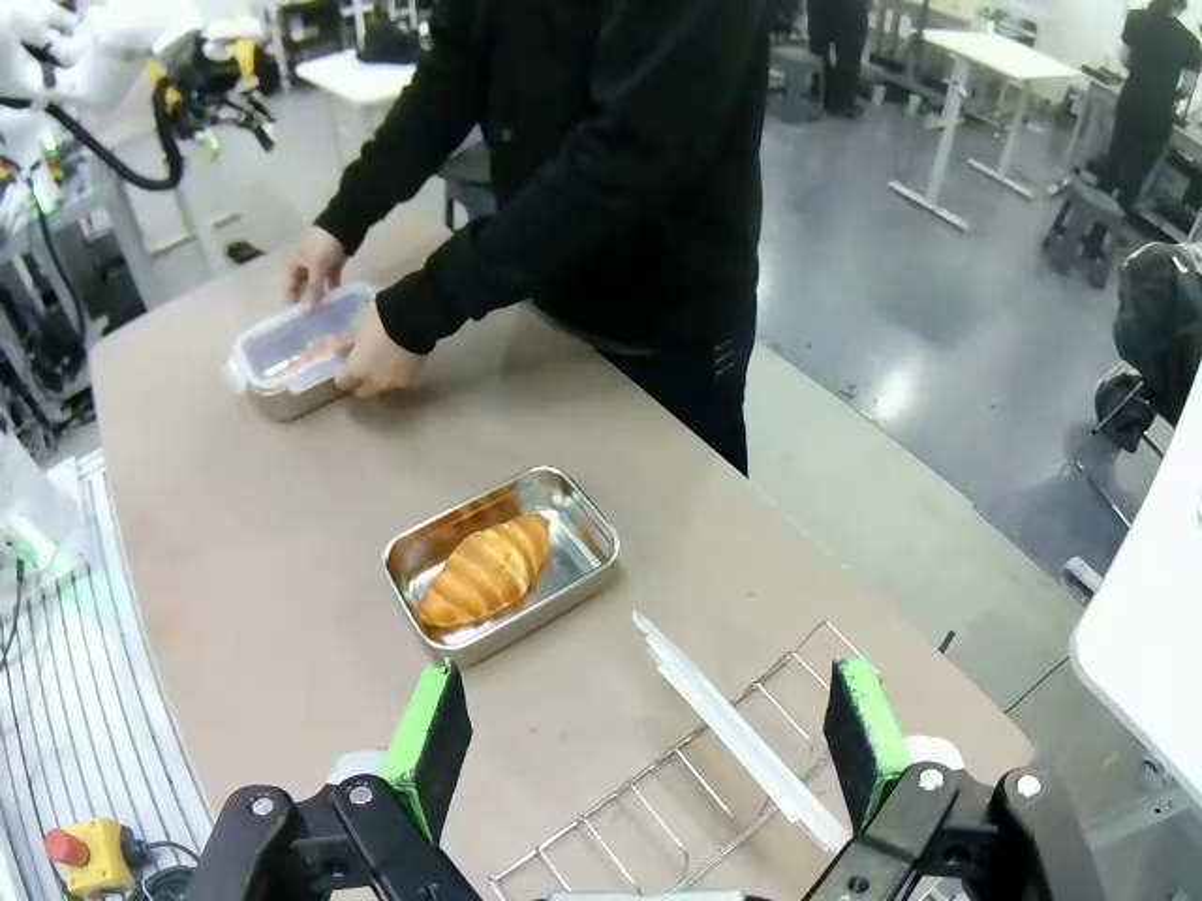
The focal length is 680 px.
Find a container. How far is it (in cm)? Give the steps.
Location: (577, 571)
Edge pixels: (406, 617), (598, 510)
Size in pixels = sqrt((598 - 406)^2 + (617 - 510)^2) = 220 px
Physical size: about 19.5 cm
Depth = focal length * physical size / size in pixels = 680 * 19.5 / 220 = 60.3 cm
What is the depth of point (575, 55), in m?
0.590
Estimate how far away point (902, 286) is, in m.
2.422
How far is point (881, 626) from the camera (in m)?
0.574
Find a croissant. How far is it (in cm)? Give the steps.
Location: (491, 573)
Edge pixels: (424, 597), (549, 551)
Size in pixels = sqrt((549 - 424)^2 + (597 - 551)^2) = 133 px
Physical size: about 11.8 cm
Depth = focal length * physical size / size in pixels = 680 * 11.8 / 133 = 60.3 cm
